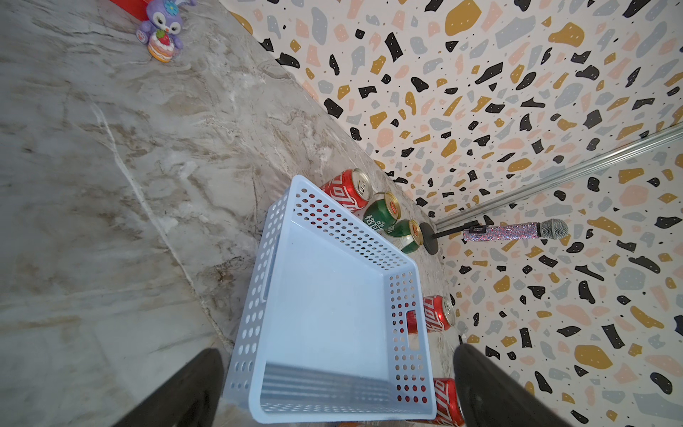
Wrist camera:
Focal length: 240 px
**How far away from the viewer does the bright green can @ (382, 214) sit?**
0.416 meters

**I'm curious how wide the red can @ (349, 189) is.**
0.060 meters

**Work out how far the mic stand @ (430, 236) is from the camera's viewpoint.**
0.826 meters

